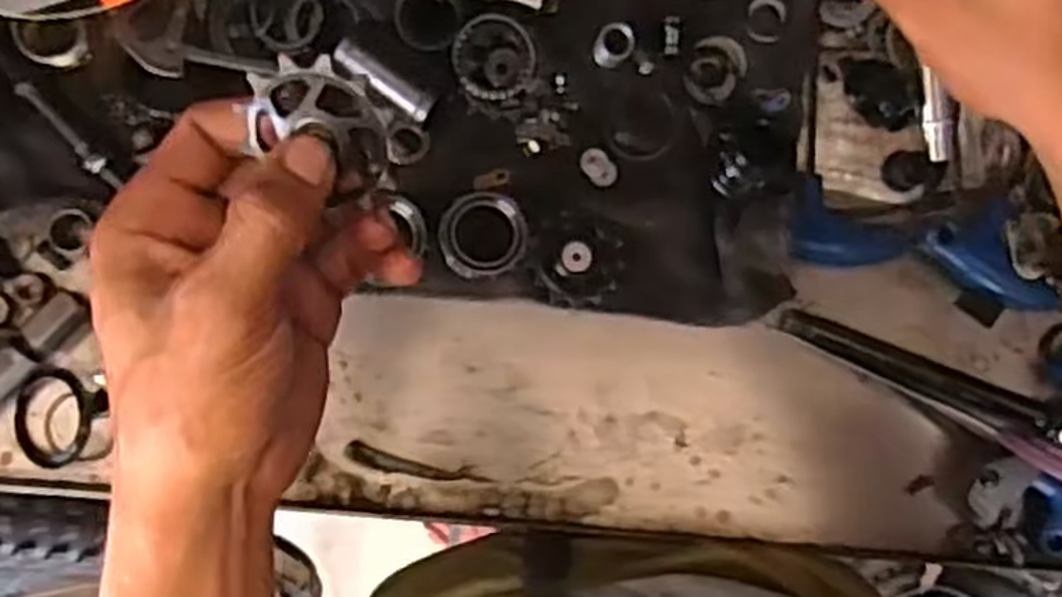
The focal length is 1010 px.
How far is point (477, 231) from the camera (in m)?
0.50
